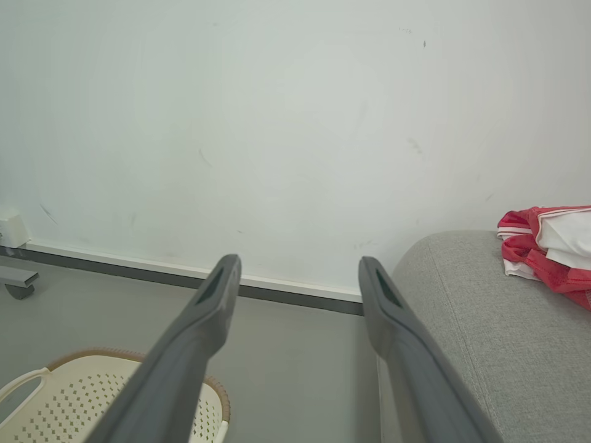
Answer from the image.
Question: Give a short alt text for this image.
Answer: Gripper facing basket and grey upholstered furniture

Question: I need to know which of pixel <565, 283> and pixel <363, 159> is farther from the camera. Answer in a sentence.
Answer: Looking at pixel <565, 283> and pixel <363, 159>, the one further back is pixel <363, 159>.

Question: What distance separates pixel <545, 362> from the camera? A rough figure will do. Answer in a sentence.
Answer: From where the picture was taken, pixel <545, 362> is about 0.23m away.

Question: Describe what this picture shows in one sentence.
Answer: Two dark gripper fingers reach into a view of a room with a scuffed white wall, a grey floor, a cream perforated basket at the lower left, and a grey upholstered piece of furniture on the right with a red and white cloth on it.

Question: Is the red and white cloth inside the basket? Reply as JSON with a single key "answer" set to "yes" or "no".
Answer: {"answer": "no"}

Question: Camera distance of the cream basket seen at <95, 355>? A rough figure will do. Answer in a sentence.
Answer: From the lens, the cream basket seen at <95, 355> is about 0.45m away.

Question: From the camera's point of view, is pixel <175, 232> or pixel <217, 281> farther away? Answer in a sentence.
Answer: Seen from the camera, of pixel <217, 281> and pixel <175, 232> the further one is pixel <175, 232>.

